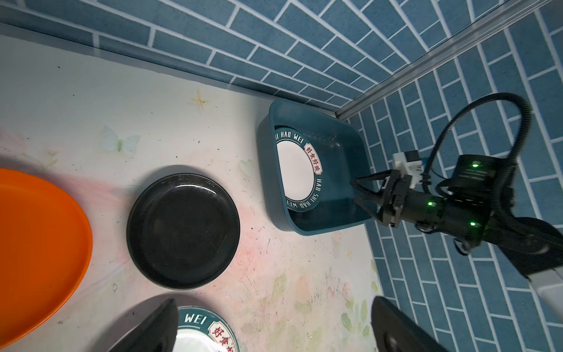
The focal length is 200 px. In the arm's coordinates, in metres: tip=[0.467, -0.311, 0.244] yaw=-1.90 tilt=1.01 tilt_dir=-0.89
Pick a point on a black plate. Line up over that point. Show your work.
Black plate: pixel (182, 224)
Going straight down, the gripper lands at: (166, 276)
Error right in the image: about 0.012 m
Error up in the image: about 0.064 m
Image right, in the arm's axes = (cos(yaw), sin(yaw)) = (cos(-1.90), sin(-1.90)) = (-0.323, -0.946)
Image up, in the arm's axes = (-sin(yaw), cos(yaw)) = (0.946, -0.323)
Move = error right * image right + error up * image up = 0.012 * (-0.323, -0.946) + 0.064 * (0.946, -0.323) = (0.057, -0.032) m
Target = tip + move = (0.467, -0.311) + (0.057, -0.032) = (0.524, -0.343) m
Length of the move = sqrt(0.057^2 + (-0.032)^2) = 0.065 m
Lined up before the move (within 0.02 m)? 0.065 >= 0.02, so no
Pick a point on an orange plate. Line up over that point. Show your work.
Orange plate: pixel (45, 232)
Going straight down, the gripper lands at: (166, 276)
Error right in the image: about -0.119 m
Error up in the image: about 0.044 m
Image right, in the arm's axes = (cos(yaw), sin(yaw)) = (cos(-1.90), sin(-1.90)) = (-0.323, -0.946)
Image up, in the arm's axes = (-sin(yaw), cos(yaw)) = (0.946, -0.323)
Move = error right * image right + error up * image up = -0.119 * (-0.323, -0.946) + 0.044 * (0.946, -0.323) = (0.080, 0.098) m
Target = tip + move = (0.467, -0.311) + (0.080, 0.098) = (0.547, -0.213) m
Length of the move = sqrt(0.080^2 + 0.098^2) = 0.127 m
Lined up before the move (within 0.02 m)? 0.127 >= 0.02, so no
